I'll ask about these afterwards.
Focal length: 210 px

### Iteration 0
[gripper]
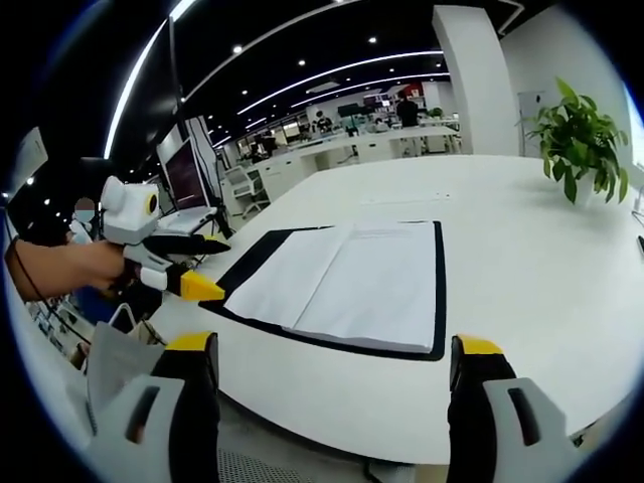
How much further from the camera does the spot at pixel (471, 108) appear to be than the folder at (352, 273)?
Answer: 1.344 m
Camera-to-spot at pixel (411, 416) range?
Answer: 0.149 m
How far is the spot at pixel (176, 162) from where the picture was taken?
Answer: 0.562 m
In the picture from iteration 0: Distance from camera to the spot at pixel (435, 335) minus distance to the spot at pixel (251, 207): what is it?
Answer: -3.105 m

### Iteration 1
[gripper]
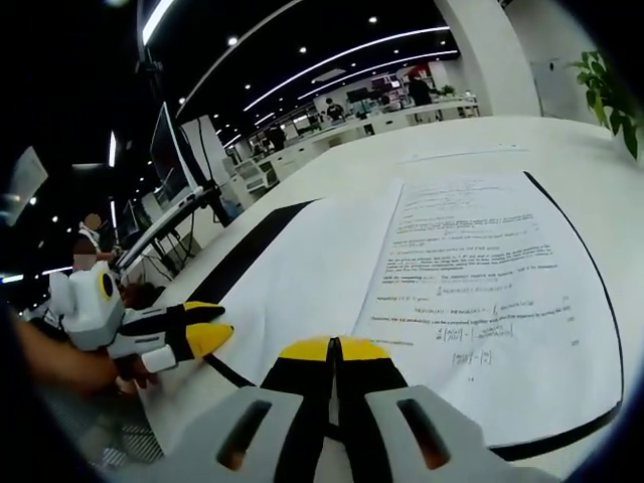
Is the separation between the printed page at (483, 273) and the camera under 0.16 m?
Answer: yes
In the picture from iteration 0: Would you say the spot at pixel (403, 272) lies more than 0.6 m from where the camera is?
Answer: no

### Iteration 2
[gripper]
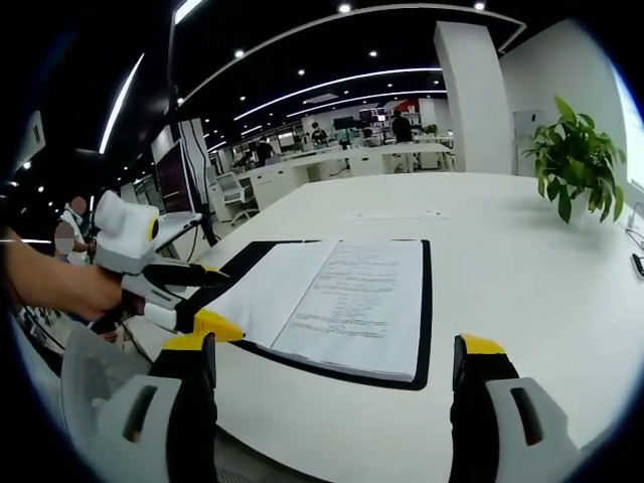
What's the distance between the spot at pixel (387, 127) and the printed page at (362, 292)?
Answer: 5.073 m
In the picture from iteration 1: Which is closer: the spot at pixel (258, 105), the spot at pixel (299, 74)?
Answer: the spot at pixel (299, 74)
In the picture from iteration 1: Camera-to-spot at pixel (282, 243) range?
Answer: 0.290 m
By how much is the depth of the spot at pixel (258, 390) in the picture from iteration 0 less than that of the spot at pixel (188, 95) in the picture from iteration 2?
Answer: 2.226 m
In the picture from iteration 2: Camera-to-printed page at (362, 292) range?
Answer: 0.315 m
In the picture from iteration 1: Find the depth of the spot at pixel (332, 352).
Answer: 0.096 m
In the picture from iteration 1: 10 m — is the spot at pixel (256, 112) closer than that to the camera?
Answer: yes
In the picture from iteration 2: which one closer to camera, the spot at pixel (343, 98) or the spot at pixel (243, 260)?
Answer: the spot at pixel (243, 260)
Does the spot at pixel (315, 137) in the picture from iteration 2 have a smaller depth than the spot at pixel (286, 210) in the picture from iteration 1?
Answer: no
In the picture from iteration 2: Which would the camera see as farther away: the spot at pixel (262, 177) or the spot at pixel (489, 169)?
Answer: the spot at pixel (262, 177)
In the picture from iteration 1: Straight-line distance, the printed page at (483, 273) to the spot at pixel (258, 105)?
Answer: 6.454 m
